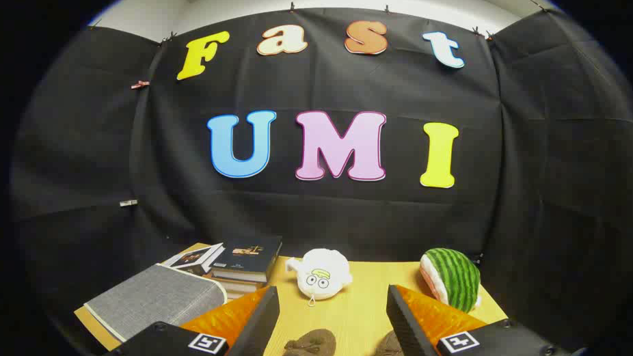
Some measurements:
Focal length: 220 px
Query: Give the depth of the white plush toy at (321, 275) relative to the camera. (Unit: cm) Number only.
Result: 56.8
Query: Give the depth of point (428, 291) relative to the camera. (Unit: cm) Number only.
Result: 54.7
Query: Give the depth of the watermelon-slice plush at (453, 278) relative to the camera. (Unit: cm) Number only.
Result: 42.0
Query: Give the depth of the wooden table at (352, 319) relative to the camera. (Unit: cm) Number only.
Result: 45.6
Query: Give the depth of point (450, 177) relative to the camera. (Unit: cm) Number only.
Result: 87.4
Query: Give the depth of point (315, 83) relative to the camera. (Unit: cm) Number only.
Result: 87.0
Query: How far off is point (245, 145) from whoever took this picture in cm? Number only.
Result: 92.7
